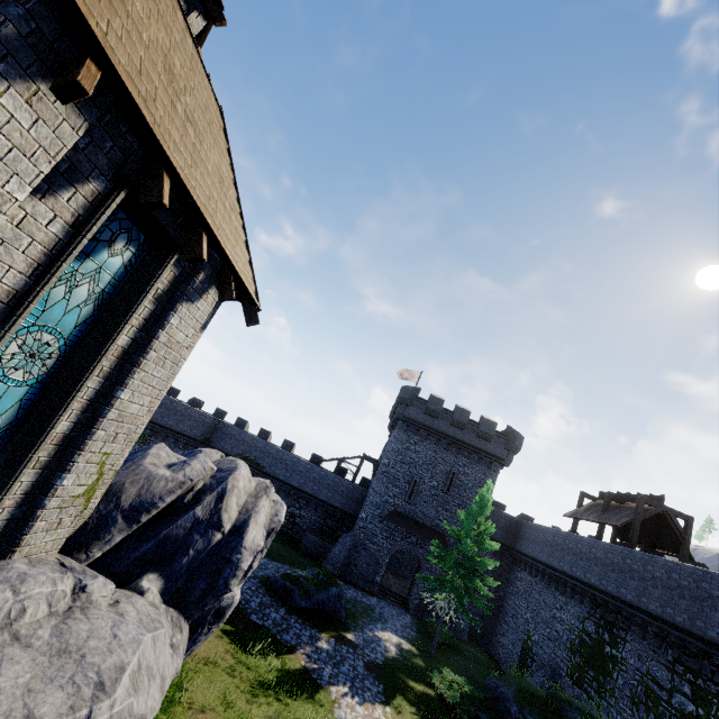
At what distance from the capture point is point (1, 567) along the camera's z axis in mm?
4902

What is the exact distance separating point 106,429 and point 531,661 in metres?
30.9

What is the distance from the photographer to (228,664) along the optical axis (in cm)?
1209

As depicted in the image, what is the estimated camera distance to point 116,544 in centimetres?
745

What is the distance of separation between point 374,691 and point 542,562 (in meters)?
17.7

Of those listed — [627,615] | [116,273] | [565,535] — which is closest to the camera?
[116,273]

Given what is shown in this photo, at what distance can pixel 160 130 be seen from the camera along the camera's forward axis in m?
4.52

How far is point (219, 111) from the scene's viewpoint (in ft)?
25.7

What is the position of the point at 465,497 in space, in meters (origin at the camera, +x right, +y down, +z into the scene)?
(9.29, 12.04, 31.45)

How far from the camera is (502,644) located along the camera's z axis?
28.4m

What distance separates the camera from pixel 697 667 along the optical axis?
1432 cm

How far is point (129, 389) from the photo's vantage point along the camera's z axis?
19.9 feet

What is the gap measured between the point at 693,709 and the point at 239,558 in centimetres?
1907

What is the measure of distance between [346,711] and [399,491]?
19.1 meters

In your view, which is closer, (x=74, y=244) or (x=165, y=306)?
(x=74, y=244)

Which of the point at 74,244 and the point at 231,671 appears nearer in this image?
the point at 74,244

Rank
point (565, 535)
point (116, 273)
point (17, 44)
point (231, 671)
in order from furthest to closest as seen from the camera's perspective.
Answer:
point (565, 535) > point (231, 671) > point (116, 273) > point (17, 44)

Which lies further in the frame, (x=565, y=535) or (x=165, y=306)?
(x=565, y=535)

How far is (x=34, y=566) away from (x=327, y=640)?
1612cm

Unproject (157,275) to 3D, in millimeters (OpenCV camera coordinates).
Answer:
(-3265, -1355, 5820)

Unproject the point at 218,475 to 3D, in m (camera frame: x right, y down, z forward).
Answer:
(-3.72, 3.07, 9.48)

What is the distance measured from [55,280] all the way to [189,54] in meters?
4.78

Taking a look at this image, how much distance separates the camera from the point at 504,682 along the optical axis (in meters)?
16.9
